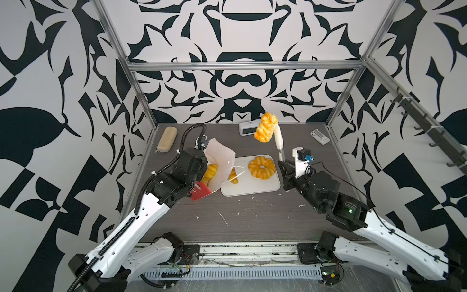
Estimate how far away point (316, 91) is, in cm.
108.8
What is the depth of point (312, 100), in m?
1.15
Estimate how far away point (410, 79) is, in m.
0.71
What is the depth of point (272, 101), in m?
1.15
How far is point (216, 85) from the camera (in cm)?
106.9
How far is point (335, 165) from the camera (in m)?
1.05
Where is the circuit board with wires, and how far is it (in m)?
(329, 274), 0.716 m
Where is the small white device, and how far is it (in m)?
(316, 134), 1.162 m
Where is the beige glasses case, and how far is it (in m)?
(168, 135), 1.118 m
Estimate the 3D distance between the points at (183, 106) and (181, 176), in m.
0.74
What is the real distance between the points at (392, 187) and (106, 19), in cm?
138.6
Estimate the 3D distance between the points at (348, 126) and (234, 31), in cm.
82.6
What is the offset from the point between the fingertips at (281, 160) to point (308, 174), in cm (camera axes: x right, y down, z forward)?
7.4, 3.7, -6.5
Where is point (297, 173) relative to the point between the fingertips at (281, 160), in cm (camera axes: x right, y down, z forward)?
2.4, 2.8, -10.4
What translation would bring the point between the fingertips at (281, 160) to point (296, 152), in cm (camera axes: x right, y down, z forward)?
1.8, -3.6, -11.4
